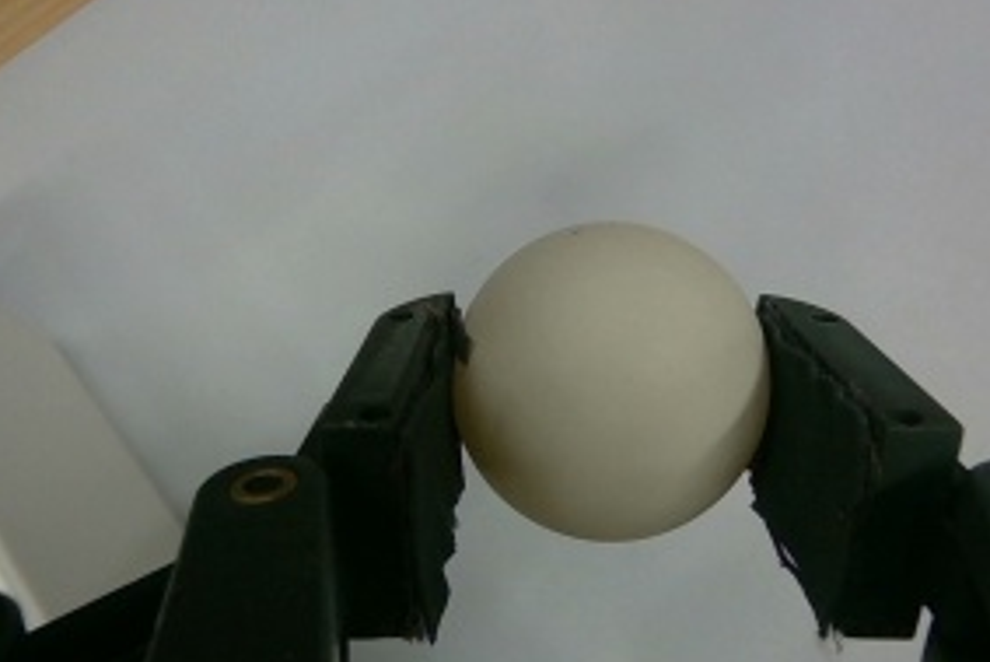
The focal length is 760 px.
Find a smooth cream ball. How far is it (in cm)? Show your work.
Position in the image: (610, 383)
Edges: (456, 381), (767, 381)
Size in pixels = 767 − 456 = 311 px
Actual size ≈ 3.8 cm
Distance from the camera = focal length × actual size / size in pixels = 760 × 3.8 / 311 = 9.3 cm
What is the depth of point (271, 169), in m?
0.26
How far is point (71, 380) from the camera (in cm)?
23.1
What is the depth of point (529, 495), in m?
0.09
